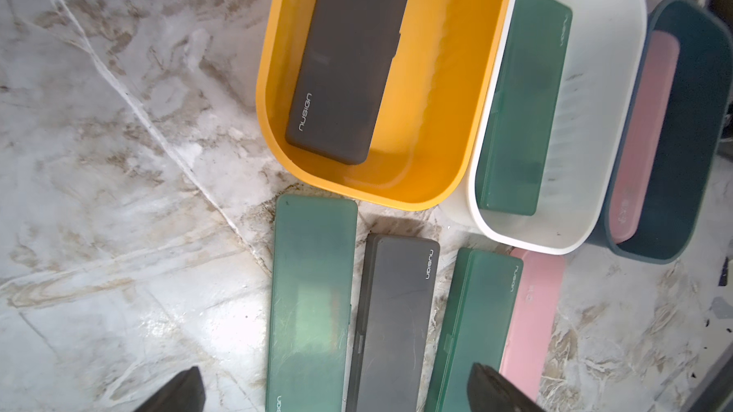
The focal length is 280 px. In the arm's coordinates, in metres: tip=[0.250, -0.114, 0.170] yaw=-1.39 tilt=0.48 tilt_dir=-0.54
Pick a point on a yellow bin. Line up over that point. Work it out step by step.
Yellow bin: pixel (410, 174)
Where the gripper would land: (282, 272)
Gap right in the picture ≈ 0.120 m
Gap up in the picture ≈ 0.076 m
Picture right, in the arm's axes = (cos(yaw), sin(yaw)) = (cos(-1.39), sin(-1.39)) = (0.180, -0.984)
Picture up, in the arm's axes = (-sin(yaw), cos(yaw)) = (0.984, 0.180)
Move = gap right × picture right + gap up × picture up = 0.120 × (0.180, -0.984) + 0.076 × (0.984, 0.180) = (0.096, -0.104) m
Goal = tip + move = (0.250, -0.114) + (0.096, -0.104) = (0.346, -0.218) m
Length of the move = √(0.096² + (-0.104)²) = 0.142 m
Lined up before the move (within 0.02 m)? 0.142 ≥ 0.02, so no
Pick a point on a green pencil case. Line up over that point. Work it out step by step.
Green pencil case: pixel (314, 222)
Where the gripper would land: (282, 272)
Gap right in the picture ≈ 0.027 m
Gap up in the picture ≈ 0.038 m
Picture right, in the arm's axes = (cos(yaw), sin(yaw)) = (cos(-1.39), sin(-1.39)) = (0.180, -0.984)
Picture up, in the arm's axes = (-sin(yaw), cos(yaw)) = (0.984, 0.180)
Move = gap right × picture right + gap up × picture up = 0.027 × (0.180, -0.984) + 0.038 × (0.984, 0.180) = (0.042, -0.020) m
Goal = tip + move = (0.250, -0.114) + (0.042, -0.020) = (0.292, -0.134) m
Length of the move = √(0.042² + (-0.020)²) = 0.047 m
Lined up before the move (within 0.02 m)? 0.047 ≥ 0.02, so no
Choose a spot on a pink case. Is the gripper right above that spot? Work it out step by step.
Pink case: pixel (530, 332)
Where the gripper would land: (282, 272)
Gap right in the picture ≈ 0.286 m
Gap up in the picture ≈ -0.094 m
Picture right, in the arm's axes = (cos(yaw), sin(yaw)) = (cos(-1.39), sin(-1.39)) = (0.180, -0.984)
Picture up, in the arm's axes = (-sin(yaw), cos(yaw)) = (0.984, 0.180)
Move = gap right × picture right + gap up × picture up = 0.286 × (0.180, -0.984) + (-0.094) × (0.984, 0.180) = (-0.041, -0.298) m
Goal = tip + move = (0.250, -0.114) + (-0.041, -0.298) = (0.209, -0.412) m
Length of the move = √((-0.041)² + (-0.298)²) = 0.301 m
Lined up (within 0.02 m)? 0.301 ≥ 0.02, so no
